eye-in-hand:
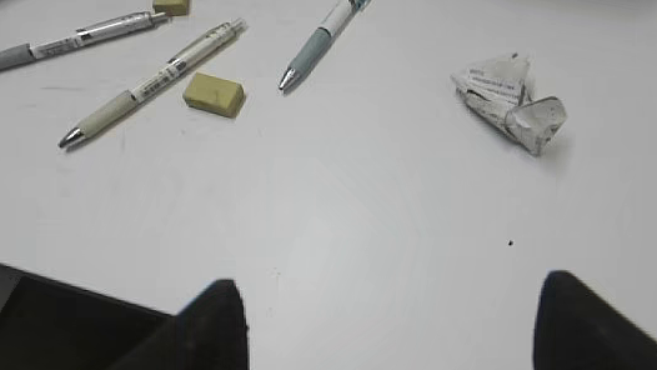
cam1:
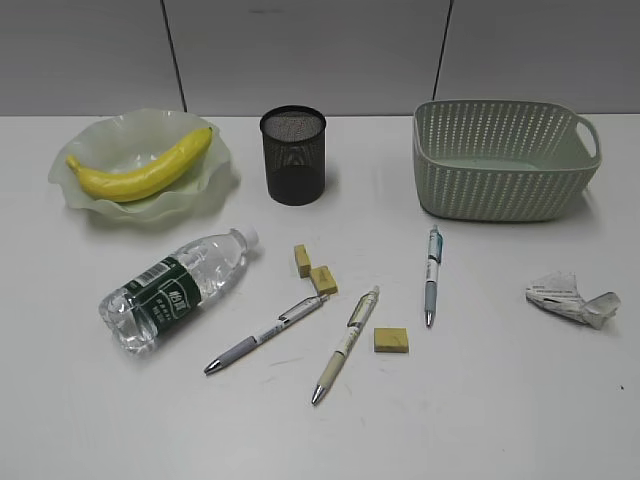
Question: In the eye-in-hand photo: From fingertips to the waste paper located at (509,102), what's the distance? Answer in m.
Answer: 0.282m from the fingertips.

